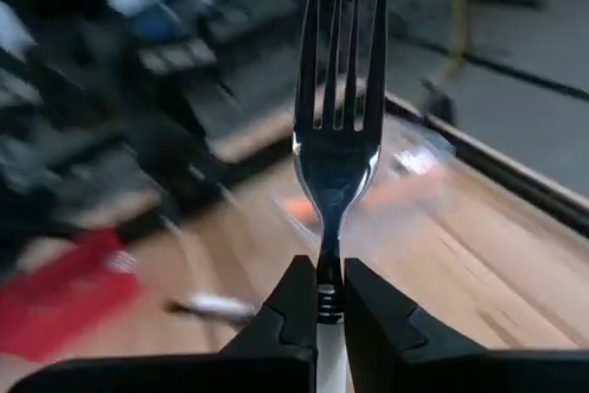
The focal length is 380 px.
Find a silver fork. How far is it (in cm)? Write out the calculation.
Location: (335, 149)
Opposite edges: (294, 154), (377, 160)
Apparent size = sqrt((377 - 294)^2 + (160 - 154)^2) = 83 px
Physical size ≈ 2.0 cm
Distance = focal length * physical size / apparent size = 380 * 2.0 / 83 = 9.2 cm
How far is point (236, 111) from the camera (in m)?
3.00
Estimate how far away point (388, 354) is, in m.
0.06
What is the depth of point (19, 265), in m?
0.70
